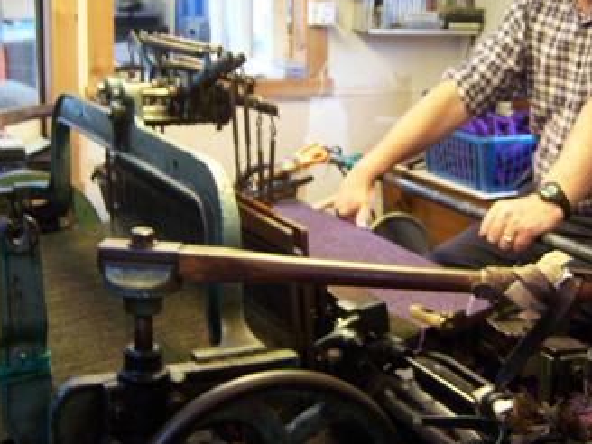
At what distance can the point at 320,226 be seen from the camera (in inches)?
150

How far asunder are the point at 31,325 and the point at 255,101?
41.7 inches

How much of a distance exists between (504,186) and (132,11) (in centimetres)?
369

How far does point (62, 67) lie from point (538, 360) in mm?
2878

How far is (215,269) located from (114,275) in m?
0.13

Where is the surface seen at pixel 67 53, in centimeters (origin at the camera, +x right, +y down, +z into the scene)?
(-90, -67, 411)

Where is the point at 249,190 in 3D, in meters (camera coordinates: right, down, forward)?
(-0.14, -0.10, 3.26)

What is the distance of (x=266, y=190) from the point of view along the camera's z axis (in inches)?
132

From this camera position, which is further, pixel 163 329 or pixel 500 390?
pixel 163 329

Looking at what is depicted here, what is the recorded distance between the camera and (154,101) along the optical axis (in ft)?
8.16

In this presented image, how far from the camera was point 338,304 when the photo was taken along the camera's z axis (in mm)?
1704

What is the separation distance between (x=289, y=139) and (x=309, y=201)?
0.29m

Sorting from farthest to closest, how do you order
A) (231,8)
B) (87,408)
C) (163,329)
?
(231,8) → (163,329) → (87,408)

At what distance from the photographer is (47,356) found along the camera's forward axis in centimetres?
150

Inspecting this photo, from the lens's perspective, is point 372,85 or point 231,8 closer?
point 372,85

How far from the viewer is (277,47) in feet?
15.3

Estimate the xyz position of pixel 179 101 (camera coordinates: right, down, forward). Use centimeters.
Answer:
(-27, -28, 244)

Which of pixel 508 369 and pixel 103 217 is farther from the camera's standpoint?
pixel 103 217

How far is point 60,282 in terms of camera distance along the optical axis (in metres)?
2.36

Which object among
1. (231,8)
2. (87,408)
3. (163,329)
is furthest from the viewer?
(231,8)

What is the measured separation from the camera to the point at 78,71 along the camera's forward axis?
13.6ft

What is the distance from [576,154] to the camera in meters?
2.28

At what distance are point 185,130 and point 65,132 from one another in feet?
5.53
